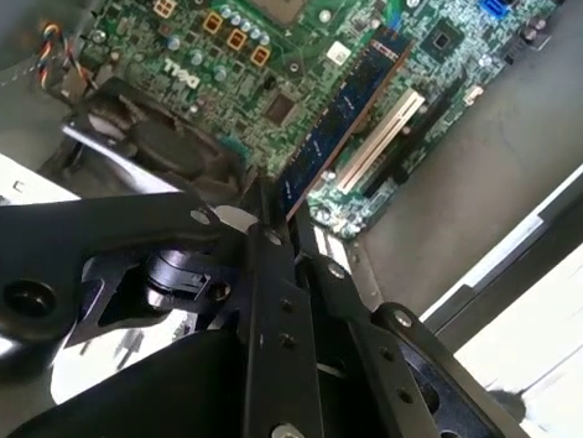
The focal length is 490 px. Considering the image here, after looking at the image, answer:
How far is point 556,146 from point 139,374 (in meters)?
0.27

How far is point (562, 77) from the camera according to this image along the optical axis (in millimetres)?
295

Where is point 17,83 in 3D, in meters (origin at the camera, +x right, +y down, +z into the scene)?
(-0.141, -0.070, 0.243)

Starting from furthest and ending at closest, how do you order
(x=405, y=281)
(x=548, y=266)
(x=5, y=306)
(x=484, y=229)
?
1. (x=405, y=281)
2. (x=484, y=229)
3. (x=548, y=266)
4. (x=5, y=306)

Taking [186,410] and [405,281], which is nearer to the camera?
[186,410]

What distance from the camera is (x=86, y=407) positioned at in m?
0.06

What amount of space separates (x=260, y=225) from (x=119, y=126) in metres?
0.14

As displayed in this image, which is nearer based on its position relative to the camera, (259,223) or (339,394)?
(339,394)

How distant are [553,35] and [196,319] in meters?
0.31

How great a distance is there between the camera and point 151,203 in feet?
0.35

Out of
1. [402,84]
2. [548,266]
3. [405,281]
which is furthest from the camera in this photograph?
[402,84]

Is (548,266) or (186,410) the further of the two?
(548,266)

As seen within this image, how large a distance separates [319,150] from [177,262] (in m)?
0.06

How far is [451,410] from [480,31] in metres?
0.30

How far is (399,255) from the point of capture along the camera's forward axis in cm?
34.6

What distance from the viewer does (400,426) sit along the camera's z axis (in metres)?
0.07

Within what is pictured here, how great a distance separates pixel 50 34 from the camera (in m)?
0.26

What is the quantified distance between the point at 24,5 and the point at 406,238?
0.27 metres

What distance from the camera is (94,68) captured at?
1.032 feet

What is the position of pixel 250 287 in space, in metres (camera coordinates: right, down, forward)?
(-0.008, 0.013, 0.095)

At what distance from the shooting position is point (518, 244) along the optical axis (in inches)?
9.13

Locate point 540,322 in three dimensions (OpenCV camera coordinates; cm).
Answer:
(24.2, 10.1, 48.9)

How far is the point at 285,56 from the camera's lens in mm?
330
